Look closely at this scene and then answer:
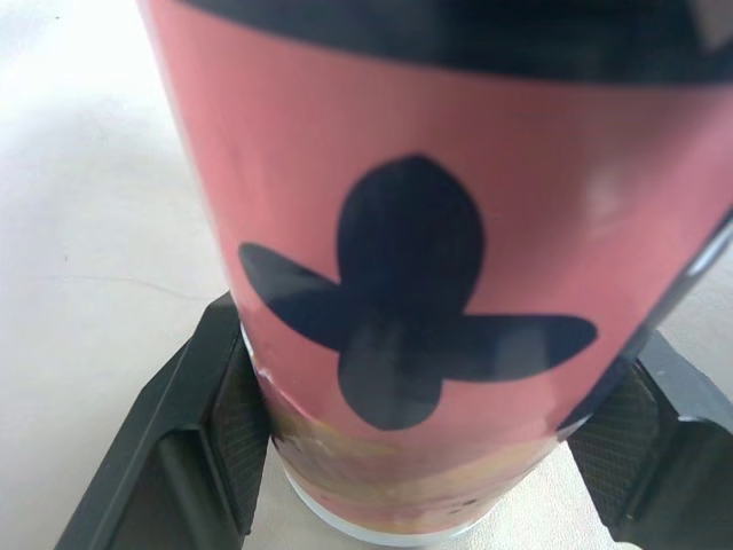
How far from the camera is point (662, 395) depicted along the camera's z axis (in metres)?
0.059

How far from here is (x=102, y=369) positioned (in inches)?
4.20

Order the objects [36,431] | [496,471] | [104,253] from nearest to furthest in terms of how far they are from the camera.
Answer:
[496,471] < [36,431] < [104,253]

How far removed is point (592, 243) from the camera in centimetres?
4.7

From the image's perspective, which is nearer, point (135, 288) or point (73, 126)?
point (135, 288)

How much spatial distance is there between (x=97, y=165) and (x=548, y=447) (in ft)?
0.528

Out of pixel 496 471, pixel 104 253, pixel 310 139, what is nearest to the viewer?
pixel 310 139

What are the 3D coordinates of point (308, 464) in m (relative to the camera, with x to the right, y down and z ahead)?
(-0.009, 0.030, 0.070)

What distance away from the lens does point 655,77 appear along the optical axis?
3.7 centimetres

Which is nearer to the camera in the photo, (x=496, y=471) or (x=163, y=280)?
(x=496, y=471)

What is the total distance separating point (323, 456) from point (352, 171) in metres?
0.043

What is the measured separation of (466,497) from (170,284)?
9.3 cm

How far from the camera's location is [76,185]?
14.7 centimetres

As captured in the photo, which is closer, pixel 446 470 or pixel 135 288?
pixel 446 470

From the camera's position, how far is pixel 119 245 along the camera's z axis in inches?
5.16

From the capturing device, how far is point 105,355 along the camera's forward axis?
0.357 feet

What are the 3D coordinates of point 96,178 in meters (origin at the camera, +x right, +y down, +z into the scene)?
(-0.091, -0.032, 0.149)

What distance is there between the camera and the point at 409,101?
0.039 metres

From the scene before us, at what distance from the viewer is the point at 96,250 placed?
0.129 meters

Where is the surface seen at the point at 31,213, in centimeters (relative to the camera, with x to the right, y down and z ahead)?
(-10.4, -1.9, 13.7)
